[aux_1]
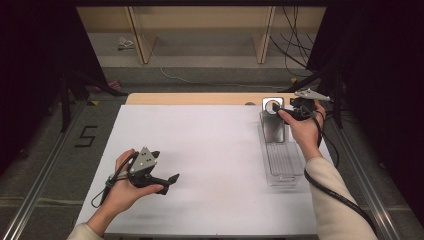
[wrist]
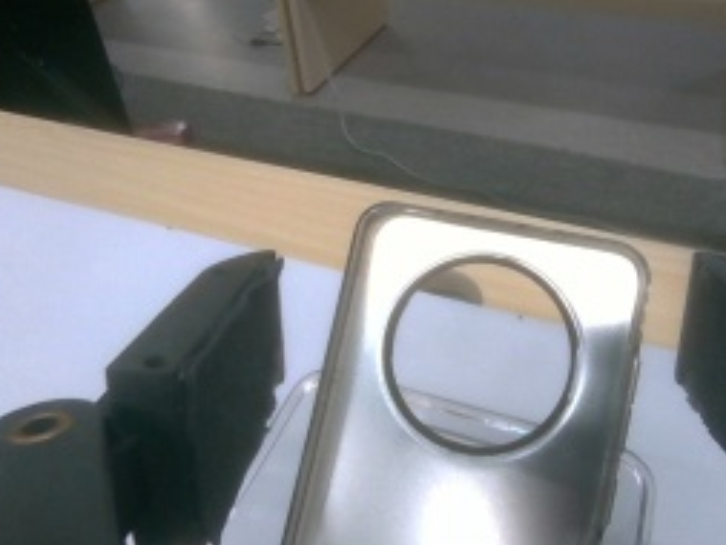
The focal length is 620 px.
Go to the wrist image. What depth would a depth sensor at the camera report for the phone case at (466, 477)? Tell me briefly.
Looks like 6.5 inches.
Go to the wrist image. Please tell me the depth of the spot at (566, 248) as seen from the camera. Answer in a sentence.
It's about 6.5 inches away.
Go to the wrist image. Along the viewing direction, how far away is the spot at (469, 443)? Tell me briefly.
Maybe 6.6 inches.
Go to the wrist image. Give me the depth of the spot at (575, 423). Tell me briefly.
6.3 inches, roughly.
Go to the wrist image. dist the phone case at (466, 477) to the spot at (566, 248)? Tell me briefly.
2.6 inches
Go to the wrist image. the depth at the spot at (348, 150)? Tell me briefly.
Roughly 67.4 inches.
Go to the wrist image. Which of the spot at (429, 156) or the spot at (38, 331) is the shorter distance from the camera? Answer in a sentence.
The spot at (38, 331) is in front.
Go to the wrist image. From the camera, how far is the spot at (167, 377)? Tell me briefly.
2.7 inches, roughly.
